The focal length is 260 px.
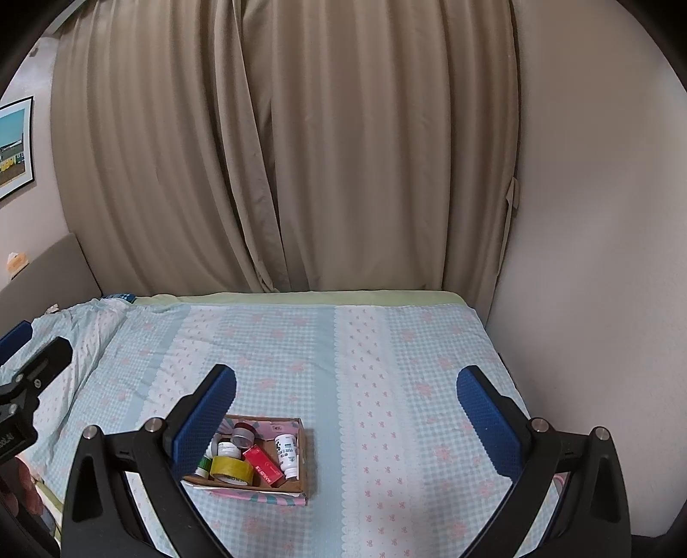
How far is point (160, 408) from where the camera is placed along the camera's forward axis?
1.886 feet

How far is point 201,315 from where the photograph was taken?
911 mm

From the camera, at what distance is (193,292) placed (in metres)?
1.054

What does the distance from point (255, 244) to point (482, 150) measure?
0.912m

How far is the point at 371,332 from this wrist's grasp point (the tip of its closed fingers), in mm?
709

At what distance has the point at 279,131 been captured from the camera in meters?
0.708

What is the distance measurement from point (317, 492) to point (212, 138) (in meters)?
1.015

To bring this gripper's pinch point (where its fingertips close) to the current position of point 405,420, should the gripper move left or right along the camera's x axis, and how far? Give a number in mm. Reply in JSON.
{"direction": "right", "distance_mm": 149}

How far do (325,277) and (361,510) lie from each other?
81.8cm

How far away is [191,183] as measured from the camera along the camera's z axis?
2.463 ft

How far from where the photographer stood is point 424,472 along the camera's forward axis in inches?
18.15

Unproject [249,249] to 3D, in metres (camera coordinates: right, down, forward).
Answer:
(-0.358, -0.158, 0.949)

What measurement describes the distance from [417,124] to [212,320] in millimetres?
990

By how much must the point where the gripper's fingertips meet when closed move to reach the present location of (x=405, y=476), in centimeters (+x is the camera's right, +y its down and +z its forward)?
(13.2, 36.6, 33.0)

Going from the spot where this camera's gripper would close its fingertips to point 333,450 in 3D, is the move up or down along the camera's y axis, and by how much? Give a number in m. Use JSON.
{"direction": "down", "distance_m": 0.326}

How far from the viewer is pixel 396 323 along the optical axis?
854mm

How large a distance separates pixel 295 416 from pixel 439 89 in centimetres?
105.3

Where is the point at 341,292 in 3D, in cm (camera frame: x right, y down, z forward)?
(-0.9, 0.6, 100.3)

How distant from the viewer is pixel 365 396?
64.3 cm

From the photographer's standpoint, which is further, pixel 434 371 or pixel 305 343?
pixel 305 343

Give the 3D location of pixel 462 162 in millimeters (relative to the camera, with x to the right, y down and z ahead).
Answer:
(416, -452, 785)

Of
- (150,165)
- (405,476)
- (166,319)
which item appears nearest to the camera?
(405,476)

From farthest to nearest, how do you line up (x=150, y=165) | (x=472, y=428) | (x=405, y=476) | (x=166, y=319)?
(x=166, y=319) > (x=150, y=165) > (x=472, y=428) > (x=405, y=476)

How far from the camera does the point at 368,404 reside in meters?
0.624

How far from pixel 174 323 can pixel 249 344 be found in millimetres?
363

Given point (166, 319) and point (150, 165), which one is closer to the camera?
point (150, 165)

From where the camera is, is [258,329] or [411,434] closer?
[411,434]
